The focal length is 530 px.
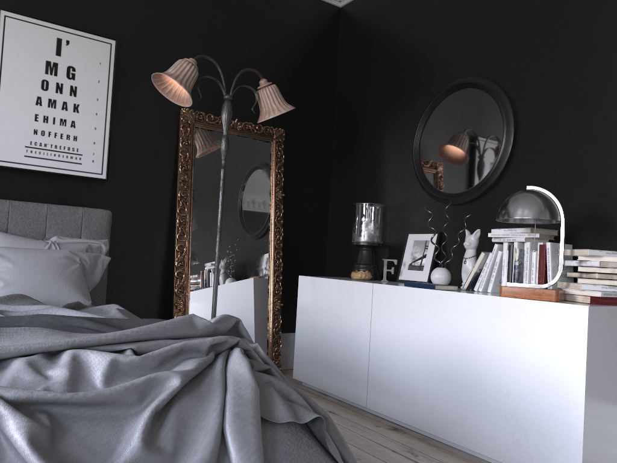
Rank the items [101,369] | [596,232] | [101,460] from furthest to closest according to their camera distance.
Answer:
[596,232] > [101,369] > [101,460]

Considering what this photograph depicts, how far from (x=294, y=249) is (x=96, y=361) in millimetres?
3443

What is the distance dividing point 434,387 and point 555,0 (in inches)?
99.3

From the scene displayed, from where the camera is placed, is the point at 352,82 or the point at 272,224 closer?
the point at 272,224

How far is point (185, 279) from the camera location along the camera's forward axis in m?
4.25

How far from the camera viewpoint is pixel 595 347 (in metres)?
2.44

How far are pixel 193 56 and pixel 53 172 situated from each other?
1492 mm

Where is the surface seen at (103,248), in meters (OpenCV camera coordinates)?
(-1.48, 0.05, 3.85)

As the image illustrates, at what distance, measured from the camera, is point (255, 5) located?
4757 millimetres

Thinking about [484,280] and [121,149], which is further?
[121,149]

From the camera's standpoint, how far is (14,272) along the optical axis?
3050 mm

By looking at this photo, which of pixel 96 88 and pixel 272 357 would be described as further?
pixel 272 357

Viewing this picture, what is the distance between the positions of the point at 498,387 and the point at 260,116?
2537mm

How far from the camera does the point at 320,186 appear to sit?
16.9 ft

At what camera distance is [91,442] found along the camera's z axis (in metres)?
1.40

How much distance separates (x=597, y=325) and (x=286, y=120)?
3.29 metres

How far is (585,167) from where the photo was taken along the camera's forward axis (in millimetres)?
3134

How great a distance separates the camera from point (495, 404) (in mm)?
2773

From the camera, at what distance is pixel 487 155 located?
3.67 m

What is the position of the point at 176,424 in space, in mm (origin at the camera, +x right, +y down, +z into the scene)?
(-375, 516, 1515)

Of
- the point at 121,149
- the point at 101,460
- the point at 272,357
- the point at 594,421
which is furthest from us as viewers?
the point at 272,357

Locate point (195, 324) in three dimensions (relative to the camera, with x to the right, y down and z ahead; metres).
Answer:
(-0.43, 0.31, 2.02)

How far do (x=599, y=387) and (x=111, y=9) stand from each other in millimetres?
4069
